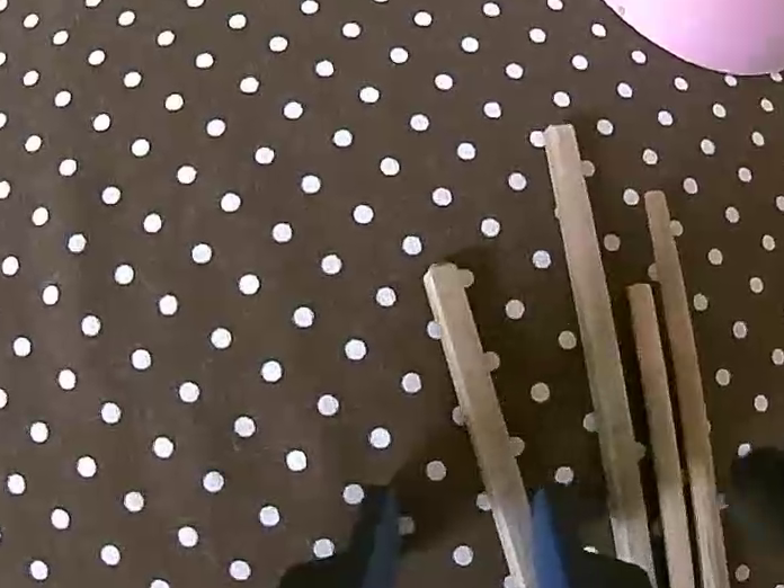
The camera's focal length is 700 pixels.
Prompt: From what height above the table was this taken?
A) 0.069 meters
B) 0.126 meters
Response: B)

